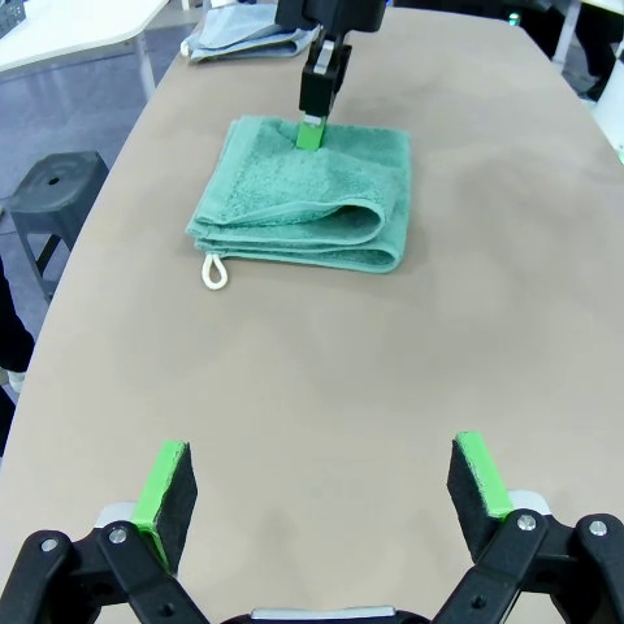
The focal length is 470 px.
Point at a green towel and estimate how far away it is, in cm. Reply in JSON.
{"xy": [329, 207], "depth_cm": 35.9}
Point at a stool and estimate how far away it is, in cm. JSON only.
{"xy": [52, 202], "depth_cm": 111.8}
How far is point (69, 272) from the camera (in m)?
0.374
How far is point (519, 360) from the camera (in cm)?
32.4
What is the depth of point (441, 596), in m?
0.235
